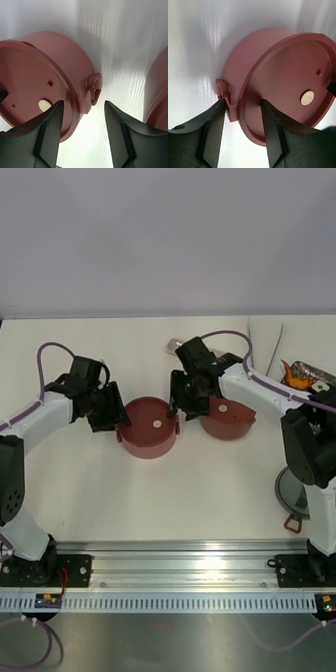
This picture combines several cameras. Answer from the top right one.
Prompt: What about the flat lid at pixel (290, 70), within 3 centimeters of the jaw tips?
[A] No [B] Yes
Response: [A]

